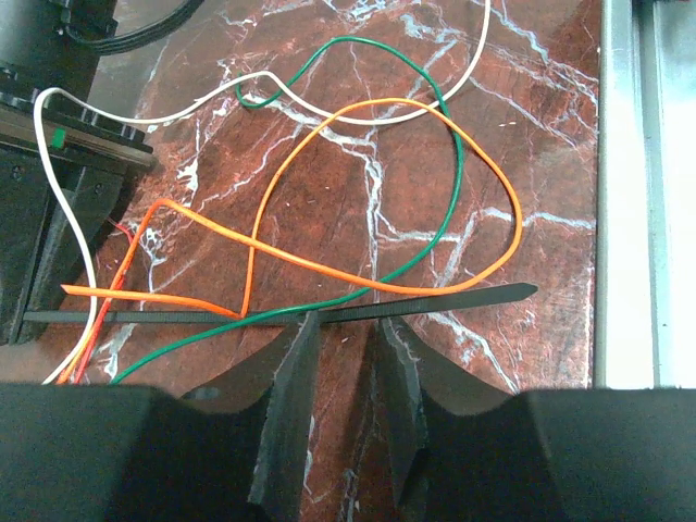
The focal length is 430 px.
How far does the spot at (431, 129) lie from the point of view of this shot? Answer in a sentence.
The camera's distance to the spot at (431, 129) comes out to 18.5 cm.
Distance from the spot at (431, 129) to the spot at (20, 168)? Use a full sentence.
The segment joining the spot at (20, 168) and the spot at (431, 129) has a length of 16.1 cm.
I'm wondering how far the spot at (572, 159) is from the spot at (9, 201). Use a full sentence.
Going straight from the spot at (9, 201) to the spot at (572, 159) covers 21.3 cm.
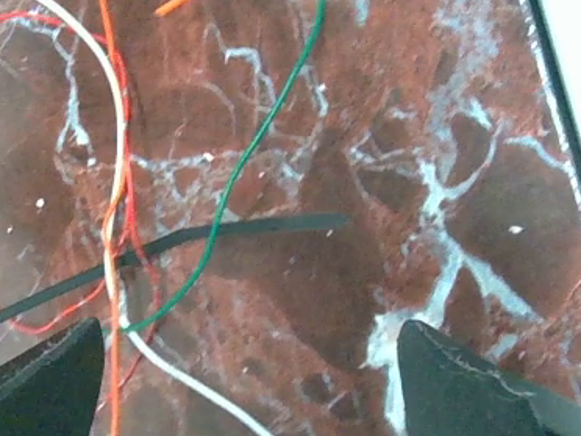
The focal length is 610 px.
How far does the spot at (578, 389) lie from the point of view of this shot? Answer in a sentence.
The camera's distance to the spot at (578, 389) comes out to 17.0 cm.
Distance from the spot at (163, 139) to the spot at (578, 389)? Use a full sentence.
The segment joining the spot at (578, 389) and the spot at (163, 139) has a length of 16.3 cm.
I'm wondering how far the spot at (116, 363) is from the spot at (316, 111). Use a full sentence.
Going straight from the spot at (316, 111) to the spot at (116, 363) covers 13.1 cm.
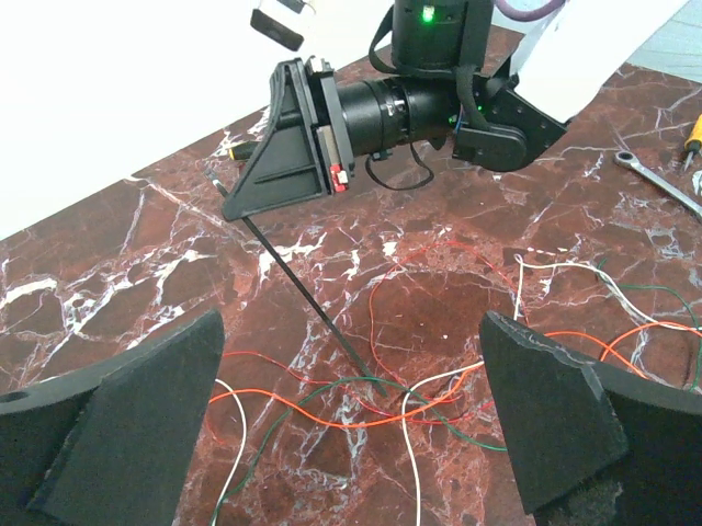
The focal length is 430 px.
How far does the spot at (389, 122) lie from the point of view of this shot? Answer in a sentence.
The camera's distance to the spot at (389, 122) comes out to 33.0 cm.
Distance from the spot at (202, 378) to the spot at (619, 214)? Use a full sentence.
The segment joining the spot at (619, 214) and the spot at (202, 378) has a length of 48.2 cm.
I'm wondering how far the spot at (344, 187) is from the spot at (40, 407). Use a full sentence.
Going straight from the spot at (40, 407) to the spot at (344, 187) covers 27.3 cm.
